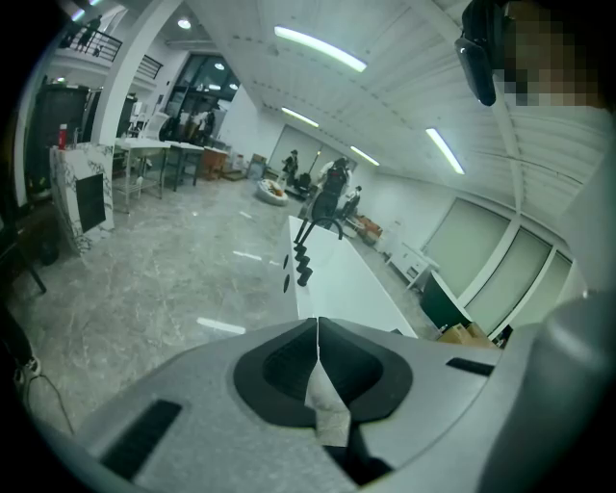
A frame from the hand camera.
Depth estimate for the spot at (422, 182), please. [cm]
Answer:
roughly 372.5 cm
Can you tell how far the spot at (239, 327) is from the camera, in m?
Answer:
roughly 0.844 m
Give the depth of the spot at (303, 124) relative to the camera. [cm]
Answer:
roughly 483.3 cm
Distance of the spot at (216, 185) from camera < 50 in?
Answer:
no
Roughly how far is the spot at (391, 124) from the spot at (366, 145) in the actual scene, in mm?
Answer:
roughly 1923 mm
